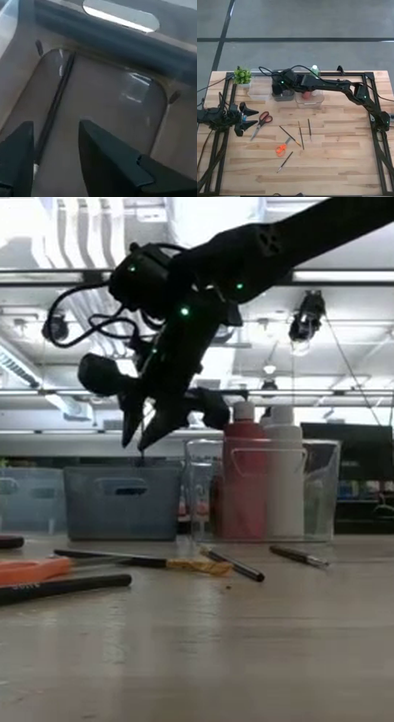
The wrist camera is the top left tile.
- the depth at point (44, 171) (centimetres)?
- about 21.6cm
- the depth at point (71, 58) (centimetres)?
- about 25.7cm
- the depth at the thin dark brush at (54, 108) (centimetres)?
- about 23.7cm
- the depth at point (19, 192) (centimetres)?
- about 6.3cm
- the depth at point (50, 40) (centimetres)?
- about 24.9cm
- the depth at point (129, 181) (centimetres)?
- about 6.7cm
